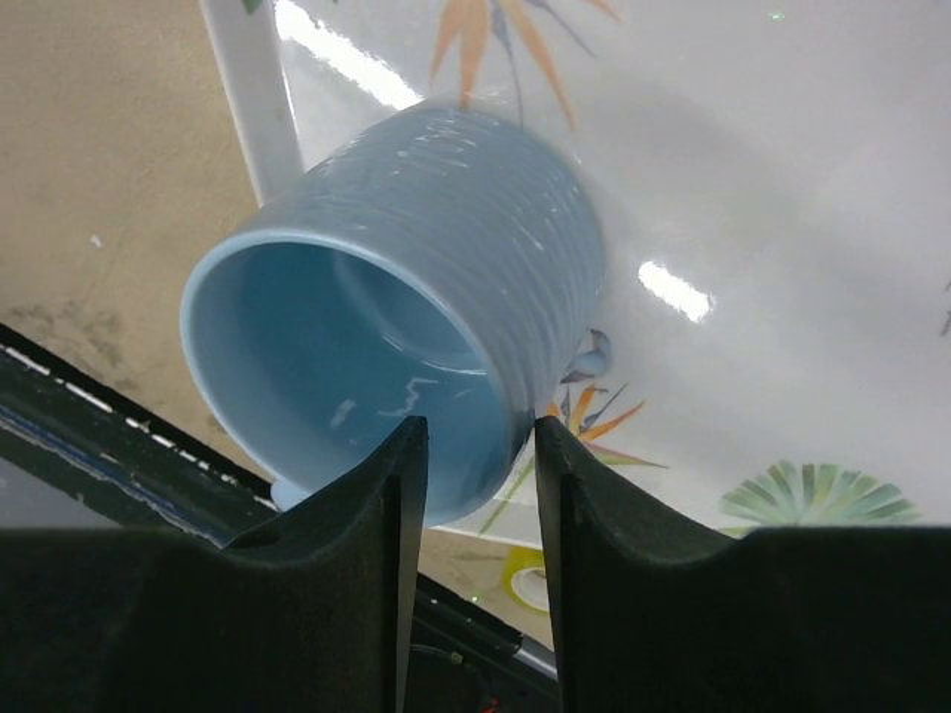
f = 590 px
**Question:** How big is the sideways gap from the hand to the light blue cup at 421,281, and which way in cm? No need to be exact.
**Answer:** 1 left

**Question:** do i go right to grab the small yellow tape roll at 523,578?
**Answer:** Yes.

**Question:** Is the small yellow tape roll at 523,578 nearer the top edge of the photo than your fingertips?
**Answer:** No.

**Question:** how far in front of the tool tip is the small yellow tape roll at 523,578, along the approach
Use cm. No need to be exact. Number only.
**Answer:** 2

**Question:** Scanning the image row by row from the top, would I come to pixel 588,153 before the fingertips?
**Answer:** Yes.

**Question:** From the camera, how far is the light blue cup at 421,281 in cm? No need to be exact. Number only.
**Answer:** 12

